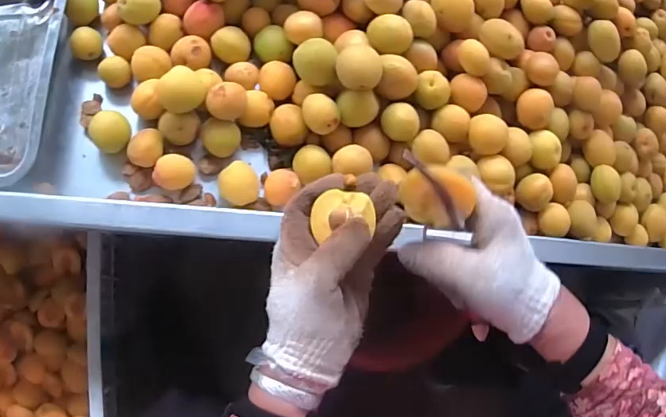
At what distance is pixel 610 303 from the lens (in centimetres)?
96.9

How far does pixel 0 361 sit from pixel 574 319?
658mm

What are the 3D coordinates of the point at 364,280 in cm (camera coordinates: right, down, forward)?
(2.5, 5.5, 37.5)

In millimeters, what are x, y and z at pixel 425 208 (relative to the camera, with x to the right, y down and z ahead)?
(64, 0, 330)

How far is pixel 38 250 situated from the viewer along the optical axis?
0.576 m

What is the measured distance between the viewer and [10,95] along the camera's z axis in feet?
1.383

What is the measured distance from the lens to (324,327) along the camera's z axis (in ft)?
1.080

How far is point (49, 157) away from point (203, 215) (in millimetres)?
200

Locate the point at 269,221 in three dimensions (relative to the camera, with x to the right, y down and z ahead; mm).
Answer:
(-56, 12, 431)

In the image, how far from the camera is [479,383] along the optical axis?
2.720 feet

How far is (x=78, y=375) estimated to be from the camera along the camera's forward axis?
1.798 feet

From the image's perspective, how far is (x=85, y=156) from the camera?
460 mm

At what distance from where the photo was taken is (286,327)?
1.084ft

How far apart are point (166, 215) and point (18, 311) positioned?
0.335m

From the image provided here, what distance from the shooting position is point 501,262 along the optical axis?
1.019 ft
